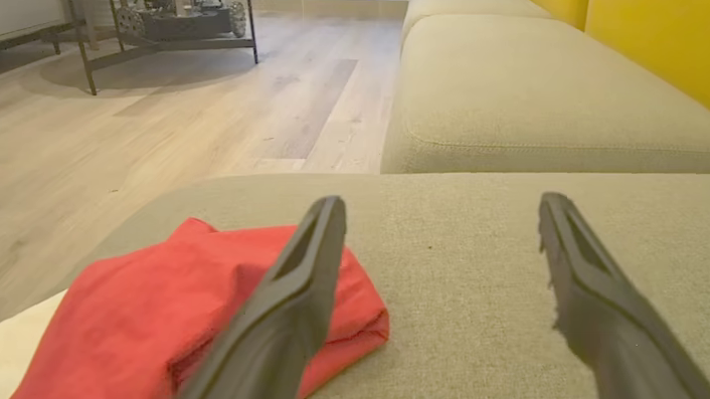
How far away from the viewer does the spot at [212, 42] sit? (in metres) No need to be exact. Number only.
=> 2.30
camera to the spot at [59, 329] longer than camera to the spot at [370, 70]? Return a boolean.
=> False
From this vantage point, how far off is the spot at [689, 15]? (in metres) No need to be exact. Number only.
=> 0.82
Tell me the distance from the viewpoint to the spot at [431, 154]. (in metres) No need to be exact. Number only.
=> 0.71
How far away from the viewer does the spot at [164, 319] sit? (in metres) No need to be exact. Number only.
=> 0.28
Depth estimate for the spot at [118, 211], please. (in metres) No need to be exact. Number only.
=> 1.23
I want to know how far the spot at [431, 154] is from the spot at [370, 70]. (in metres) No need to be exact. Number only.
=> 1.46
